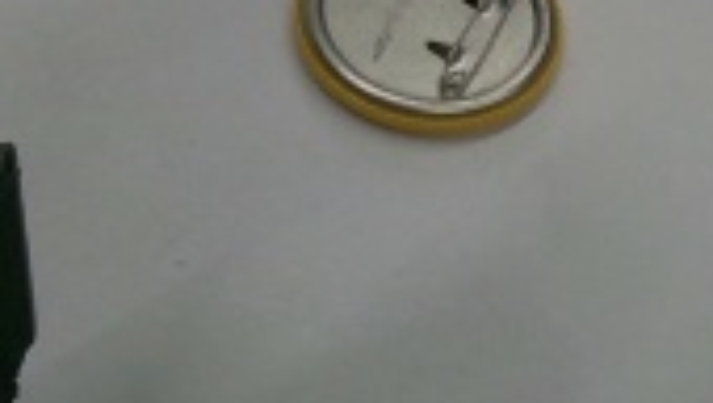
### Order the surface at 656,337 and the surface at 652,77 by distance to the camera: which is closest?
surface at 656,337

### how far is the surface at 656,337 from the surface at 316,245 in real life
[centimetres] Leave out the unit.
4.9

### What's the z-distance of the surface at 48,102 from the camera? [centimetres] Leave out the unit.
14.0

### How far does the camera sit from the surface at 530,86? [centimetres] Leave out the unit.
14.5

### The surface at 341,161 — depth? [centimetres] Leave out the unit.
13.9

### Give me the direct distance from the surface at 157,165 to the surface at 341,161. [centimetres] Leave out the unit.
2.8

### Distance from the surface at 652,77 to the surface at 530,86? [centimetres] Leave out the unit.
2.2

